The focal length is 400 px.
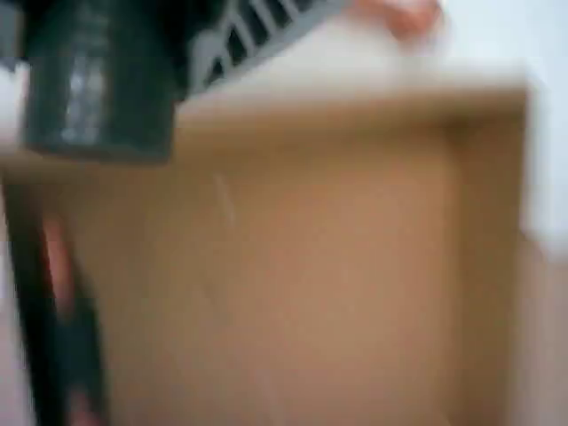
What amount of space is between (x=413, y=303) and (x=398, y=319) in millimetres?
13

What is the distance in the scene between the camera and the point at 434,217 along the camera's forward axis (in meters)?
0.249

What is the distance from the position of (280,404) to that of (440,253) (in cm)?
13.6

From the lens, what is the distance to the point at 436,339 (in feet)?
0.773

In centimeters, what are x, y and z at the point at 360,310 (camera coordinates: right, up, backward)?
(5.1, -6.4, -25.1)

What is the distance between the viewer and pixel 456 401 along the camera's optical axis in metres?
0.226

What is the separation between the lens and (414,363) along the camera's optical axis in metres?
0.237

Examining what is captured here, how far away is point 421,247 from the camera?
0.248 meters

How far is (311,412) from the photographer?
247mm

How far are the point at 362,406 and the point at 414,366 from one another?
39mm

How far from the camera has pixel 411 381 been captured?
235 mm

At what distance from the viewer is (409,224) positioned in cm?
25.4

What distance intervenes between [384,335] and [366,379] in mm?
28

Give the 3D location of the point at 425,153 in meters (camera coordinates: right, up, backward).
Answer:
(0.094, 0.034, -0.258)
